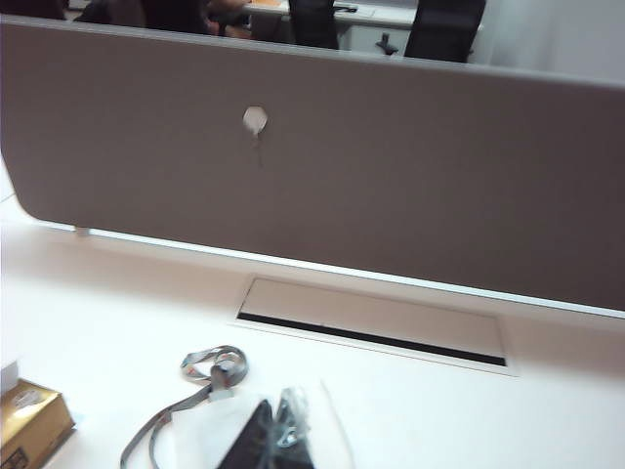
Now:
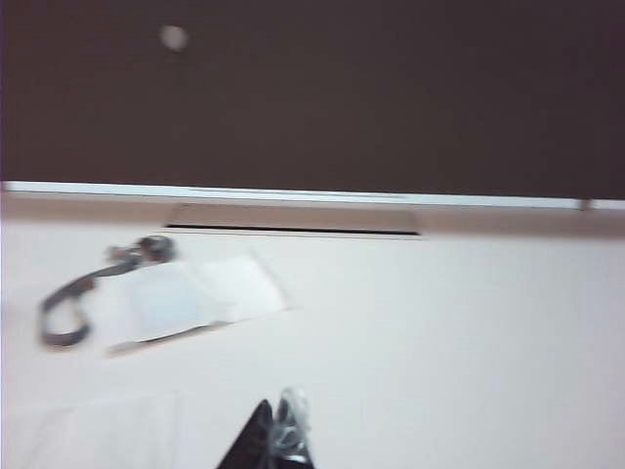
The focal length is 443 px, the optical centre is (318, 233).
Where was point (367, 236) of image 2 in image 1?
[447, 362]
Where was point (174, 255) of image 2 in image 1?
[244, 377]
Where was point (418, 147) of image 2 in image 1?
[520, 252]
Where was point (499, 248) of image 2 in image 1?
[595, 404]
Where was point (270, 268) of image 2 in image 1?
[339, 410]
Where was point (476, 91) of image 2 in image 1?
[604, 208]
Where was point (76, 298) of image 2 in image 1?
[150, 442]
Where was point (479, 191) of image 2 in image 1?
[583, 303]
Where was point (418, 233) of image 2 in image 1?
[505, 361]
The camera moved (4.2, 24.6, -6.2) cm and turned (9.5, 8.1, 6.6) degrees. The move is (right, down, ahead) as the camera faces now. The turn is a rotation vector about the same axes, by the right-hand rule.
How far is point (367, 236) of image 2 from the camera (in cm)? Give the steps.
Same point in image 1: (447, 362)
Lens distortion: small
Without the rotation = (447, 362) rotated by (-9.5, -8.1, -6.6) degrees = (406, 427)
Parallax in y = 427 - 236 = 191 px
Pixels from centre = 427 - 233 = 194 px
Depth = (focal length · move down - pixels from centre · move ahead) / parallax = (443 · 24.6 - 194 · (-6.2)) / 191 = (10897.8 - (-1202.8)) / 191 = 12100.6 / 191 = 63.4 cm
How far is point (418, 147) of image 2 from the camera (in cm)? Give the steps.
Same point in image 1: (520, 252)
Lens distortion: small
Without the rotation = (520, 252) rotated by (-9.5, -8.1, -6.6) degrees = (456, 305)
Parallax in y = 305 - 147 = 158 px
Pixels from centre = 305 - 233 = 72 px
Depth = (focal length · move down - pixels from centre · move ahead) / parallax = (443 · 24.6 - 72 · (-6.2)) / 158 = (10897.8 - (-446.4)) / 158 = 11344.2 / 158 = 71.8 cm
